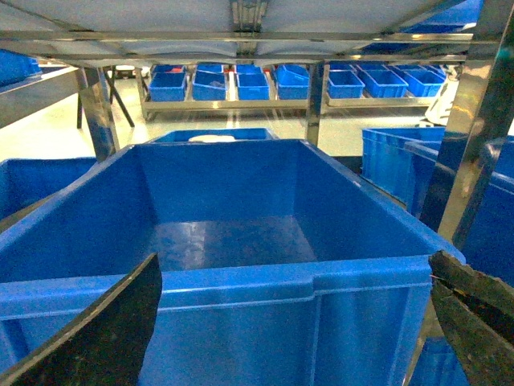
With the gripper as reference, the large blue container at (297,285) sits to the right.
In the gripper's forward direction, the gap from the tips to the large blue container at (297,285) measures 3 in.
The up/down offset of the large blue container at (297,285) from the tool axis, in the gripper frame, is 3 in down.
